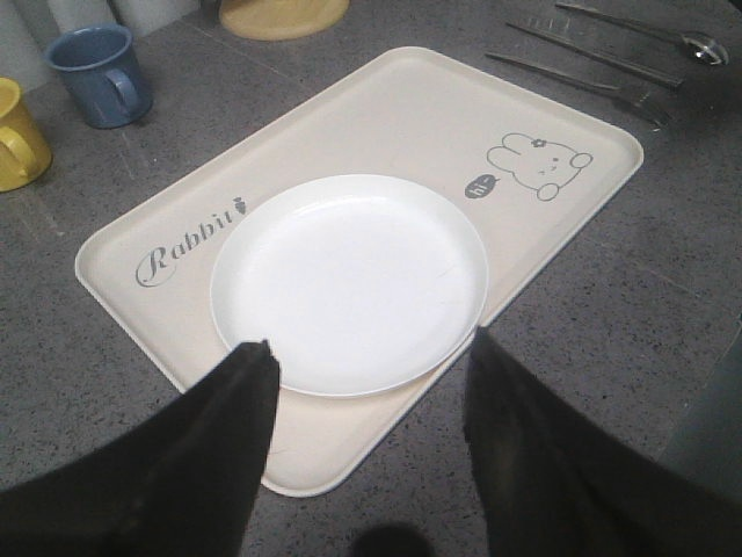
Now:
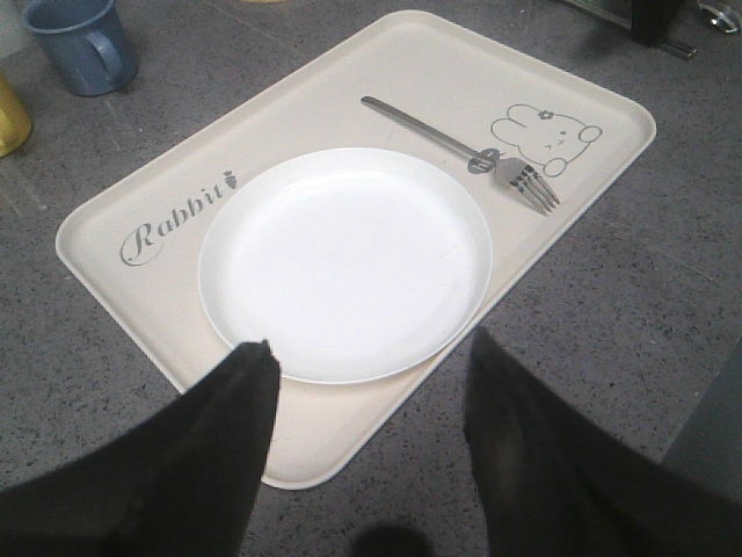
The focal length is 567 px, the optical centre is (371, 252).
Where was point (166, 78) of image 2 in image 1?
[179, 111]
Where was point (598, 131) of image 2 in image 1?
[589, 158]
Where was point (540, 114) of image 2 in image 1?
[534, 142]
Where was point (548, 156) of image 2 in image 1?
[542, 181]
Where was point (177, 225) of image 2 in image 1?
[190, 248]
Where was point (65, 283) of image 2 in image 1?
[83, 304]
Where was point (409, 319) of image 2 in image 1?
[410, 335]
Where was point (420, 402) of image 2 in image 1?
[421, 414]
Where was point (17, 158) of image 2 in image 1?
[38, 187]
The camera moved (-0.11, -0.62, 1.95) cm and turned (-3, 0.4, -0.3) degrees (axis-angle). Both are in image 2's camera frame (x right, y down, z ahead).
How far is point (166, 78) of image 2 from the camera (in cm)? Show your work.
Same point in image 1: (179, 111)
Lens distortion: small
Without the rotation = (179, 111) rotated by (3, -0.4, 0.3) degrees = (173, 78)
Parallax in x = 173 − 166 = 7 px, too small to triangulate
Depth ≈ 51.4 cm
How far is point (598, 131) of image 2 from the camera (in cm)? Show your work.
Same point in image 1: (589, 158)
Lens distortion: small
Without the rotation = (589, 158) rotated by (3, -0.4, 0.3) degrees = (587, 129)
Parallax in x = 587 − 598 = -11 px
Pixels from centre = 587 − 371 = 216 px
Depth = (focal length × move right − pixels from centre × move ahead) ÷ parallax = (567 × (-0.11) − 216 × 1.95) ÷ (-11) = (-62.37 − 421.2) ÷ (-11) = -483.57 ÷ (-11) = 44.0 cm
